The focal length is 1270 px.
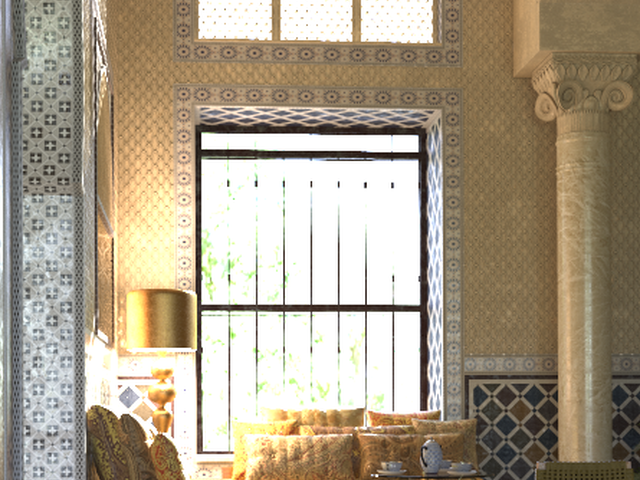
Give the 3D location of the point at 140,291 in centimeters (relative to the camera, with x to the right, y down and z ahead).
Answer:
(-186, 53, 1317)

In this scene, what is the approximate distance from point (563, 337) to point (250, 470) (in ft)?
12.1

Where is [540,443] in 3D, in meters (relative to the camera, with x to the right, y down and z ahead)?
(2.52, 2.32, 14.45)

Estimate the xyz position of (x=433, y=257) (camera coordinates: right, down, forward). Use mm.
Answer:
(1339, 222, 15150)

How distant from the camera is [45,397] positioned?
9.07 meters

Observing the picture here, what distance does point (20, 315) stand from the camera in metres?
5.72

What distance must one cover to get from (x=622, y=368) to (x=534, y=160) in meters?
2.60

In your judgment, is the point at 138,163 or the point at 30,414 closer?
the point at 30,414

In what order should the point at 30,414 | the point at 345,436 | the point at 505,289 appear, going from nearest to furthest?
the point at 30,414, the point at 345,436, the point at 505,289

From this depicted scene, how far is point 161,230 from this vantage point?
1434 cm

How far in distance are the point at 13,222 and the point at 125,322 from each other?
8476 mm

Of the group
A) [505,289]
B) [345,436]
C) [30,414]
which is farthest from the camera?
[505,289]

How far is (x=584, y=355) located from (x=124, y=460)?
592 cm

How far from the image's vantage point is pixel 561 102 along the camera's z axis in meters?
14.0

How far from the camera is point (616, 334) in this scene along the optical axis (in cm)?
1471

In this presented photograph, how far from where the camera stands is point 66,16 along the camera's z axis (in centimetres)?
938

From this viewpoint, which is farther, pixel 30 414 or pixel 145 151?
pixel 145 151

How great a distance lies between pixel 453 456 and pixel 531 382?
1.54 meters

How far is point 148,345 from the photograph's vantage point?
13040 mm

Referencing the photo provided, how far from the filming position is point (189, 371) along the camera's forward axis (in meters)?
14.2

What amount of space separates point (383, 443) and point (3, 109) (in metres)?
8.67

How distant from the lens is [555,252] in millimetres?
14770

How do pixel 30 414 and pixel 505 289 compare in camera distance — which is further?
pixel 505 289
